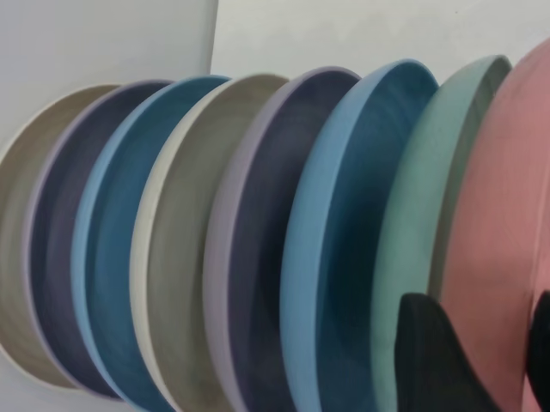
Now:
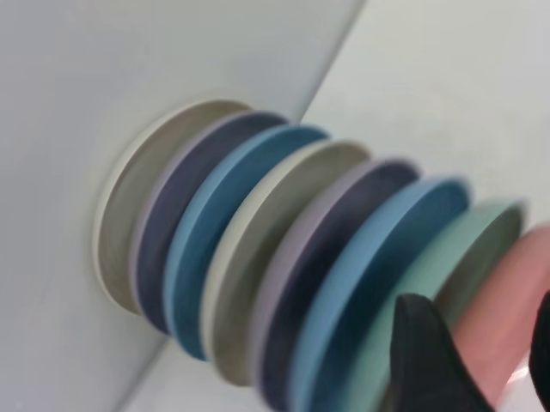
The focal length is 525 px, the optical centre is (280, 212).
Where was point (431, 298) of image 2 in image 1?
[435, 235]
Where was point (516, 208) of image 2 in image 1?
[500, 61]
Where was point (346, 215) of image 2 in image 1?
[281, 168]
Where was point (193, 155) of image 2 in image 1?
[60, 173]
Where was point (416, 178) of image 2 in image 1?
[356, 81]
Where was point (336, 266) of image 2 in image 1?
[291, 243]
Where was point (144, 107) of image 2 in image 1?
out of view
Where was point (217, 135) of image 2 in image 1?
[84, 134]
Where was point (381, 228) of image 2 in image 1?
[330, 166]
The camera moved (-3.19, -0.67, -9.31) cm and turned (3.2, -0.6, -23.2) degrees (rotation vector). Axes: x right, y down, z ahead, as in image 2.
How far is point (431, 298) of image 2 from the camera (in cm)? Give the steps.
Match in image 1: (435, 235)
Lens distortion: small
Corrected for the turn = (435, 235) rotated by (-3.2, 0.6, 23.2) degrees = (414, 325)
Parallax in y = 325 − 298 = 27 px
Pixels from centre = 325 − 212 = 113 px
Depth = (focal length × move down − pixels from centre × move ahead) ÷ parallax = (525 × (-0.67) − 113 × (-9.31)) ÷ 27 = (-351.75 − (-1052.03)) ÷ 27 = 700.28 ÷ 27 = 25.9 cm
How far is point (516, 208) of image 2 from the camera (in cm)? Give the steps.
Match in image 1: (500, 61)
Lens distortion: small
Corrected for the turn = (500, 61) rotated by (-3.2, 0.6, 23.2) degrees = (540, 190)
Parallax in x = 540 − 516 = 24 px
Pixels from centre = 540 − 280 = 260 px
Depth = (focal length × move right − pixels from centre × move ahead) ÷ parallax = (525 × (-3.19) − 260 × (-9.31)) ÷ 24 = (-1674.75 − (-2420.6)) ÷ 24 = 745.85 ÷ 24 = 31.1 cm
